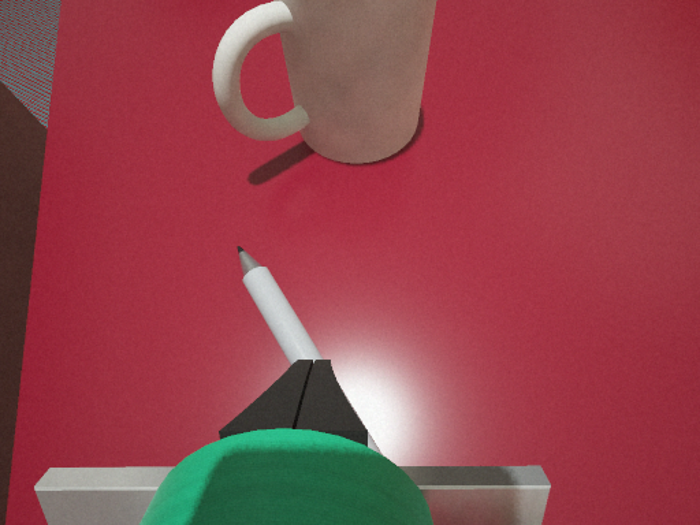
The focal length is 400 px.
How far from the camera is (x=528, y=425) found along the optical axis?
0.146 meters

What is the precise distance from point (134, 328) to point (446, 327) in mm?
131

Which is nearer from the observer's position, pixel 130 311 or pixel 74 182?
pixel 130 311

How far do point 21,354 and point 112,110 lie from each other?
603 mm

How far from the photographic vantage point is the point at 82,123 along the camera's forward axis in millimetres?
225

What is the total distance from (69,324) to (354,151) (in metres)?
0.150

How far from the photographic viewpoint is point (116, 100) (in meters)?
0.232

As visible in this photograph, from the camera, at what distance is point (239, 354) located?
0.162 metres

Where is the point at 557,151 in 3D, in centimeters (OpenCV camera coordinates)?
(10.7, -5.7, 20.4)

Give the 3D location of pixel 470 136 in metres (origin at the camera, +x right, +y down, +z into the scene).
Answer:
(0.064, -0.067, 0.211)

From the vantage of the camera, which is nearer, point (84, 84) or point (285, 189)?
point (285, 189)

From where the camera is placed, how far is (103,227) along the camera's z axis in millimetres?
192

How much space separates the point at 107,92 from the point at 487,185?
225mm

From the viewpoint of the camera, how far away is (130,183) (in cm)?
20.4

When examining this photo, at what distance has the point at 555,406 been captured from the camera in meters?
0.149

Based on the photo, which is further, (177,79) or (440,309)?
(177,79)

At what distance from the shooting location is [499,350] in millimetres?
159

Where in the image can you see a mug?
(335, 73)
